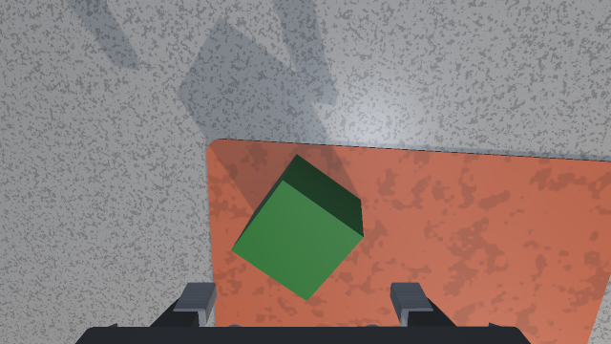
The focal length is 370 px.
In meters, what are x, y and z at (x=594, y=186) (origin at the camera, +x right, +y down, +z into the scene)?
(0.132, 0.007, 0.167)

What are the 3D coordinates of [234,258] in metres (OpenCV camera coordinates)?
(-0.039, 0.047, 0.201)

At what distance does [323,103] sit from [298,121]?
0.015 meters

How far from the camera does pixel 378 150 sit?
0.174 meters

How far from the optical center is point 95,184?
0.652 feet

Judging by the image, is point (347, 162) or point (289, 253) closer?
point (289, 253)

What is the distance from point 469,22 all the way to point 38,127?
0.216 metres

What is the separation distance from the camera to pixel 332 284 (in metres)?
0.199

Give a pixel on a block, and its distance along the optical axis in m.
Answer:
[302, 228], 0.147 m

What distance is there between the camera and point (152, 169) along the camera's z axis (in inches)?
7.56

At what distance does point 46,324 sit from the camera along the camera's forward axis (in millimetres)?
234

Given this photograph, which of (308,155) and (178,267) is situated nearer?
(308,155)

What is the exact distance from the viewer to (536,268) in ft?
0.600

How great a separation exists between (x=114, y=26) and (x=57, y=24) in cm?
2.8

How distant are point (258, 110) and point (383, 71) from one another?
0.199ft

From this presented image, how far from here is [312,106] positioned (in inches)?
6.79

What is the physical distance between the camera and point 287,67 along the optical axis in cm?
16.8

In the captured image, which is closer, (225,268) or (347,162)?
(347,162)
